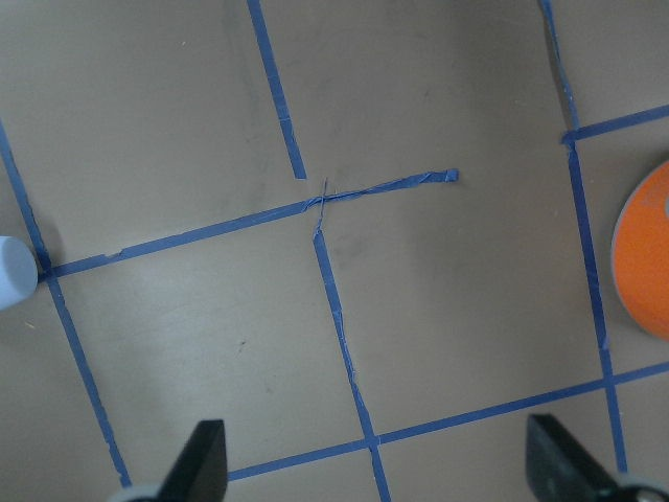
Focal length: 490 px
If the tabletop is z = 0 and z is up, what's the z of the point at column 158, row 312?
approx. 0.0 in

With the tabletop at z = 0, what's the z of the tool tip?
approx. 11.3 in

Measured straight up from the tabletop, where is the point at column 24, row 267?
approx. 1.2 in

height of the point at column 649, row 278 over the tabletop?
approx. 1.9 in

